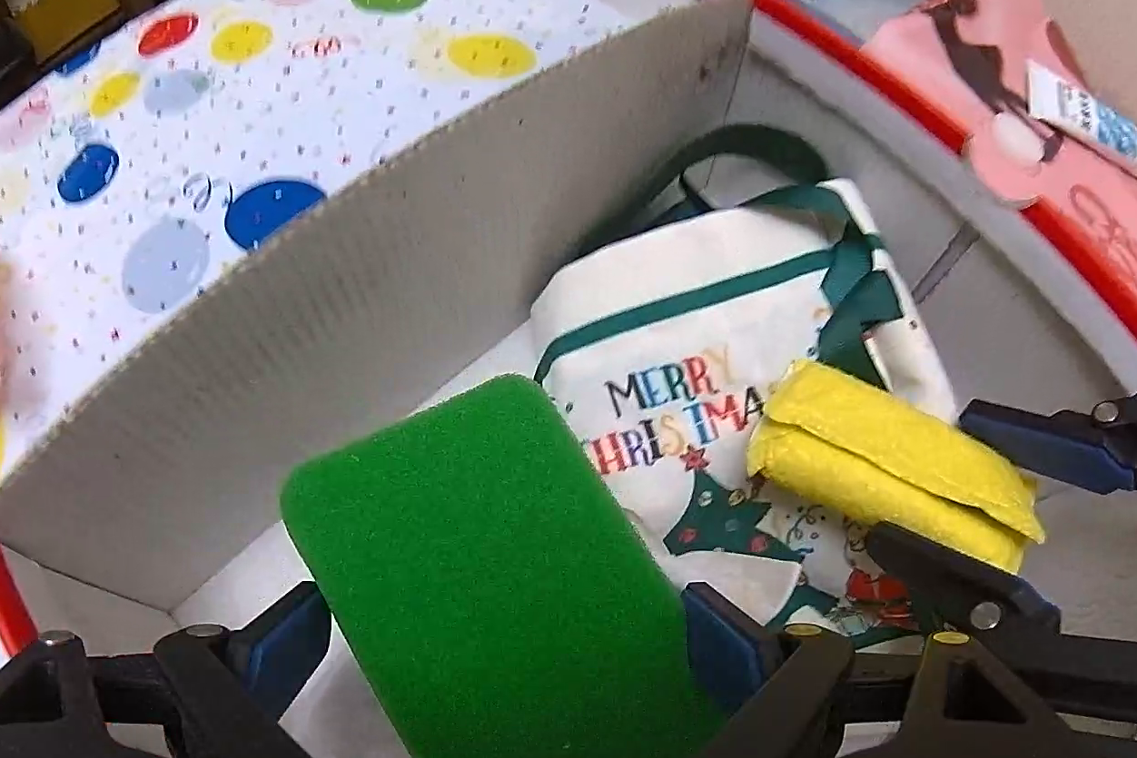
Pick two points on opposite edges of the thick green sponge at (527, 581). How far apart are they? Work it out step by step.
Real size ≈ 6.3 cm
Opposite edges: (386, 713), (615, 499)
Size in the image = √((615 − 386)² + (713 − 499)²) = 313 px
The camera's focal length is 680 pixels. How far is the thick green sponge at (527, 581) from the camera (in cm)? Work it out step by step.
Depth = focal length × real size ÷ size in the image = 680 × 6.3 ÷ 313 = 13.7 cm
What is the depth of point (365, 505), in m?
0.133
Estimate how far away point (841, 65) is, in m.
0.172
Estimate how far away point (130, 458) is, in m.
0.145
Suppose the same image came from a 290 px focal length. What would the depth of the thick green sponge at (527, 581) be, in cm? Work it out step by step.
Depth = focal length × real size ÷ size in the image = 290 × 6.3 ÷ 313 = 5.8 cm
